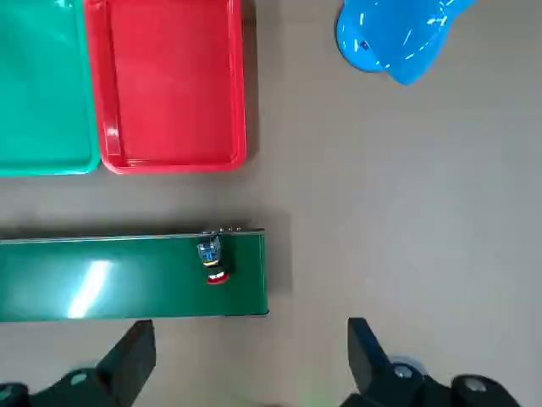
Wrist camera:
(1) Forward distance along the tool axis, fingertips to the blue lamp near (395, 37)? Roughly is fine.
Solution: 6 inches
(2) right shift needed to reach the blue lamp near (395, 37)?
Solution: yes
